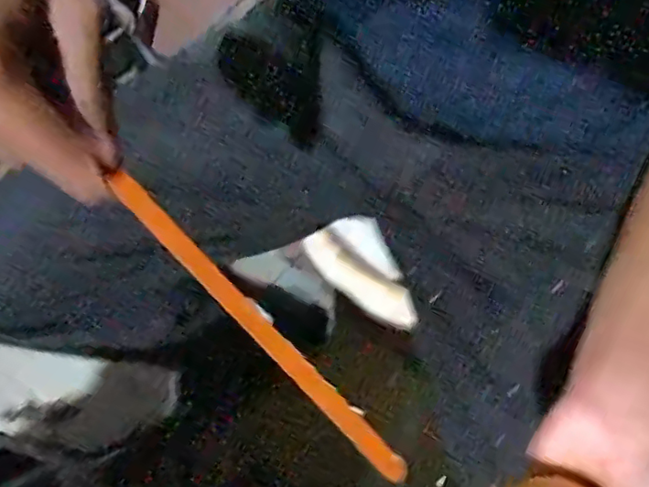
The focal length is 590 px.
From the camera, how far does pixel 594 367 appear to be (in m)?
0.271

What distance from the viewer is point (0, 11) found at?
0.219 m

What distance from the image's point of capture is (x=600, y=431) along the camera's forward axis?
0.821ft

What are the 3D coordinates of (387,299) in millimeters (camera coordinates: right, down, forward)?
(63, 53, 536)

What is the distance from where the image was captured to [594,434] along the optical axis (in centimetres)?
25.1

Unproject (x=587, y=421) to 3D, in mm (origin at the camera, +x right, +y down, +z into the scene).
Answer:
(121, 81, 256)

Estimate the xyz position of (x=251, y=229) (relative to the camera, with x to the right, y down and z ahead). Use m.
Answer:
(-0.056, -0.011, 0.490)

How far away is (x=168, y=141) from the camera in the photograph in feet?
1.498

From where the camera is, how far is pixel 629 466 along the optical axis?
238 mm

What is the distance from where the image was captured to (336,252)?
0.553m

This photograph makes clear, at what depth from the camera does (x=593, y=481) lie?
0.258 metres

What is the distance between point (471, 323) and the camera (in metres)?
0.448
